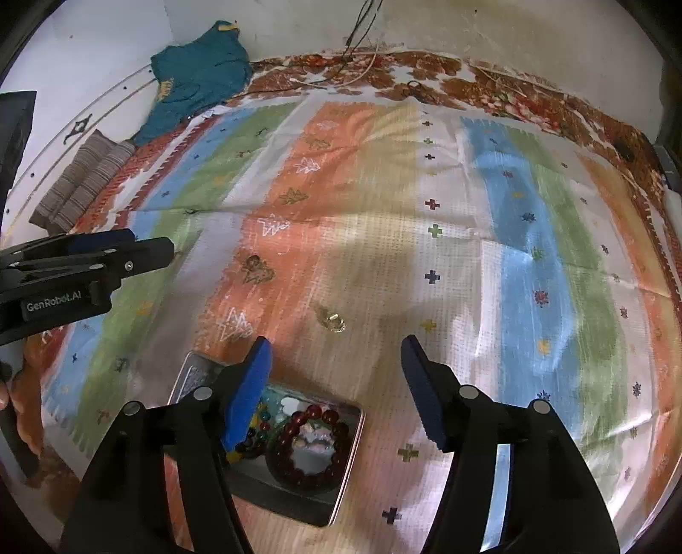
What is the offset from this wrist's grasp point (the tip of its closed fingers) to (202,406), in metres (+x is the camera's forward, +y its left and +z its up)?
(-0.062, 0.045, -0.004)

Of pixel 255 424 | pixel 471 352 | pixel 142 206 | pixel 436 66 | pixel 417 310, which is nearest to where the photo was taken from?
pixel 255 424

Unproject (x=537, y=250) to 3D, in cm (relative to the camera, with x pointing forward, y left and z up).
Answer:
(26.1, -24.8, 3.6)

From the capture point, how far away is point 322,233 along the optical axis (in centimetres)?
29.8

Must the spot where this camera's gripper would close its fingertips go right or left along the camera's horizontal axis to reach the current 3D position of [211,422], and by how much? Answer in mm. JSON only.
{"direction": "left", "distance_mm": 41}

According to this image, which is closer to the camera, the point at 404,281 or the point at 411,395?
the point at 411,395

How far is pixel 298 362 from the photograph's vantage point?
232 mm

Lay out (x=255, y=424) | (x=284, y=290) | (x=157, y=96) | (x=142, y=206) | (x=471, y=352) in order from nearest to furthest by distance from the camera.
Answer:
(x=255, y=424) < (x=471, y=352) < (x=284, y=290) < (x=142, y=206) < (x=157, y=96)

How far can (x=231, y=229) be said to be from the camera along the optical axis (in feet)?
1.03

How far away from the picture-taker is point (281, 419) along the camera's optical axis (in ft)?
0.65

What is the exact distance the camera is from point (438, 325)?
0.23m

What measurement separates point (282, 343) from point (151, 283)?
0.692ft

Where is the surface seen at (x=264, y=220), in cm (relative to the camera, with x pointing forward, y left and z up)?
(30.9, 9.3, 7.3)

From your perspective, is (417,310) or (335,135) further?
(335,135)

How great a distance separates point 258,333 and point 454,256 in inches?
8.65

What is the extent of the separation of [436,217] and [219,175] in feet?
1.16

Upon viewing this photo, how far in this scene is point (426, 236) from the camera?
0.28m

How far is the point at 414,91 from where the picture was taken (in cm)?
53.0

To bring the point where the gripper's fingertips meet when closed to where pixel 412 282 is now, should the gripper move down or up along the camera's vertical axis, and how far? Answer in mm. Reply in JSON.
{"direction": "up", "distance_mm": 33}

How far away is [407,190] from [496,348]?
0.742 ft

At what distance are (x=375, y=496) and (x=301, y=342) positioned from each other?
0.512 ft

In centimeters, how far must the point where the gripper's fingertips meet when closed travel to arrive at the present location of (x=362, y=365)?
10.7

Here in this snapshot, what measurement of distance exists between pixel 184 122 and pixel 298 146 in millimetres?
497

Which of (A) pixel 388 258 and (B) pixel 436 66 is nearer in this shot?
(A) pixel 388 258

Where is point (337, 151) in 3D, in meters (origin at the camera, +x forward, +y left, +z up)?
(0.396, 0.005, 0.210)

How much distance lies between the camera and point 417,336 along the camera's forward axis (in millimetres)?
229

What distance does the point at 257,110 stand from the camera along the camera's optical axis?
1.758ft
